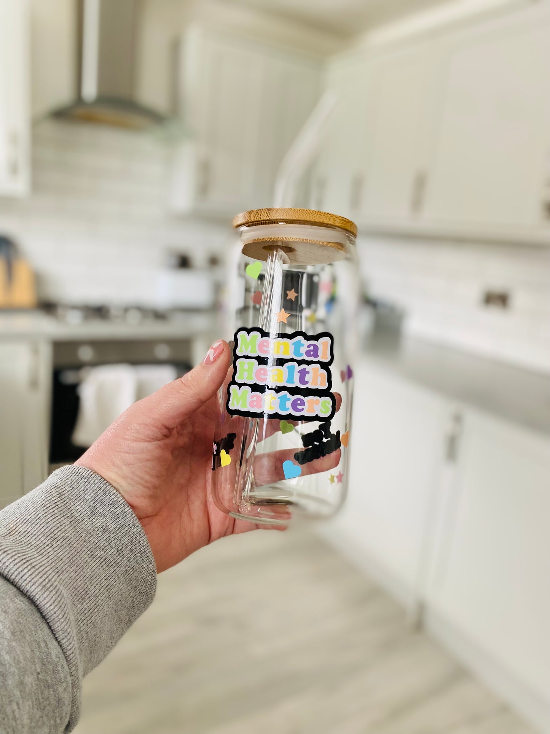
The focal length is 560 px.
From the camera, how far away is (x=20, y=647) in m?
0.38

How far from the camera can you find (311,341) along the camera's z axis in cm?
36

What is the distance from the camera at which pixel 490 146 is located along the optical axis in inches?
79.7

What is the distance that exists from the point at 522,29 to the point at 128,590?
7.14 feet

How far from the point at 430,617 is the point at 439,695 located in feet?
0.98

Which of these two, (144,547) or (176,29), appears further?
(176,29)

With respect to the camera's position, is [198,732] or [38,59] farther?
[38,59]

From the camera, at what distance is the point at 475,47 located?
206cm

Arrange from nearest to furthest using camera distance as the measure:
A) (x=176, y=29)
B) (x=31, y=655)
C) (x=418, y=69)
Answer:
(x=31, y=655)
(x=418, y=69)
(x=176, y=29)

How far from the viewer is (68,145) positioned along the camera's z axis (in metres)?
2.60

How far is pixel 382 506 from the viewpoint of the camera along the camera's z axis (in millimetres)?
2111

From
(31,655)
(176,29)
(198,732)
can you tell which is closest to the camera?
(31,655)

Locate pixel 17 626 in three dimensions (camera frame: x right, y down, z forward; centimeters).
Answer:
(-18, 18, 38)

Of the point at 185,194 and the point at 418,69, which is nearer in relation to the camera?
the point at 418,69

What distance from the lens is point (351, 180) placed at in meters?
2.63

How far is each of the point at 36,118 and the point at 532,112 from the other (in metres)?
1.97

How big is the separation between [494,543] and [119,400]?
144 cm

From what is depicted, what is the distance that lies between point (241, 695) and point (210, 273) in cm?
193

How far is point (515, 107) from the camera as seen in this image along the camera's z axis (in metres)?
1.93

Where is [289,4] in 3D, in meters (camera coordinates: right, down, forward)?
(0.07, -1.74, 2.72)

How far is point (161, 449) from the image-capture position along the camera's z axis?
0.49 metres

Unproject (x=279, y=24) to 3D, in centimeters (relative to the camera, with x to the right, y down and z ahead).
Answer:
(3, -177, 291)

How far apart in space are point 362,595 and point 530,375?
1.05m
